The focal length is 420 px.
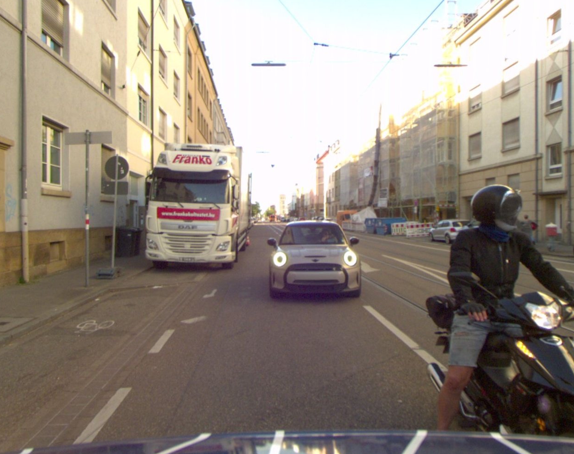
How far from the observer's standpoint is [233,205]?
38.5 feet

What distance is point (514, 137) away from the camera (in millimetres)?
25051

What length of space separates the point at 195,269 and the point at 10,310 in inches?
255

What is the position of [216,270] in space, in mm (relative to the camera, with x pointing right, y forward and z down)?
(-2280, 13428, 1378)

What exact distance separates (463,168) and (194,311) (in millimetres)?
28175

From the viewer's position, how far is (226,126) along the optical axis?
61.0m

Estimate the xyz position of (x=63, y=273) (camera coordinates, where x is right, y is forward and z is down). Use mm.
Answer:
(-5909, 11031, 1224)

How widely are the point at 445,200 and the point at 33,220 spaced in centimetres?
2778

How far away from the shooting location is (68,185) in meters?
11.3

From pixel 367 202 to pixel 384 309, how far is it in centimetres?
4480

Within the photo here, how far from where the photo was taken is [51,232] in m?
10.4

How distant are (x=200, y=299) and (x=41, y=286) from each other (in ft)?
12.7

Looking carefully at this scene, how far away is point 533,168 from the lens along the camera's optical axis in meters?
22.9

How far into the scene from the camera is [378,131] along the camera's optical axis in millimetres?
44859

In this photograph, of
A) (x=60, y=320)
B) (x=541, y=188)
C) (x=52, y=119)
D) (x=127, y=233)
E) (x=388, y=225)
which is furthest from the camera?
(x=388, y=225)

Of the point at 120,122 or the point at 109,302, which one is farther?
the point at 120,122

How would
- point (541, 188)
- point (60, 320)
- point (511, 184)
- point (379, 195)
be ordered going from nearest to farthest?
1. point (60, 320)
2. point (541, 188)
3. point (511, 184)
4. point (379, 195)

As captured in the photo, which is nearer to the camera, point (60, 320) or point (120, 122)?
point (60, 320)

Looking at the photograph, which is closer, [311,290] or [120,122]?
[311,290]

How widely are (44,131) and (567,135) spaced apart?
22.2 metres

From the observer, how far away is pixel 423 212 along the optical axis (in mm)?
38502

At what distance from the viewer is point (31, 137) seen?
30.9 ft

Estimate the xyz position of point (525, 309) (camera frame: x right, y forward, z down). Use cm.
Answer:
(147, 262, 51)
